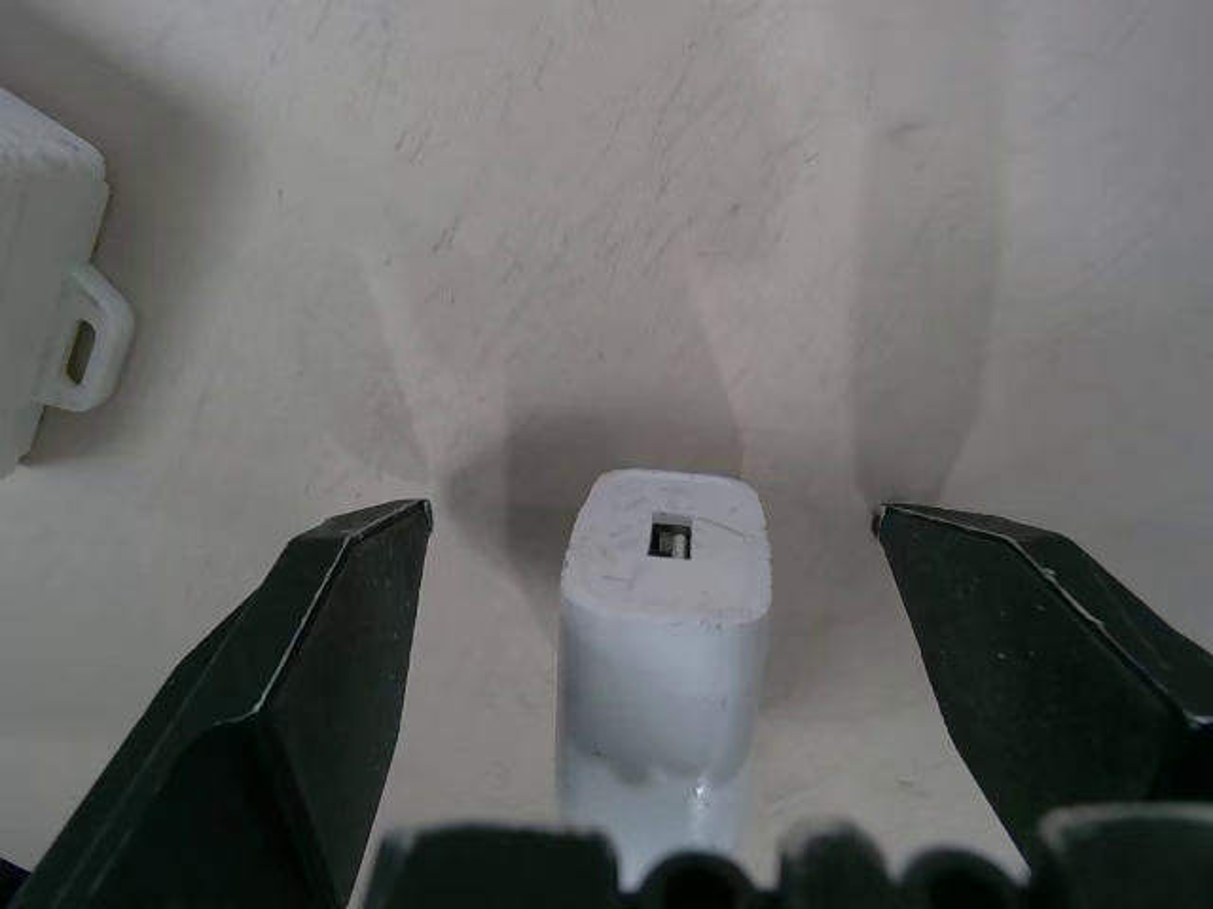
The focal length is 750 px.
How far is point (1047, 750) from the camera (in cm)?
7.0
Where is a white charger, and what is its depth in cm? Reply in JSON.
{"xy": [668, 618], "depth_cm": 7.4}
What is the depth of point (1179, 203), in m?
0.085
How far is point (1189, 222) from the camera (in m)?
0.086
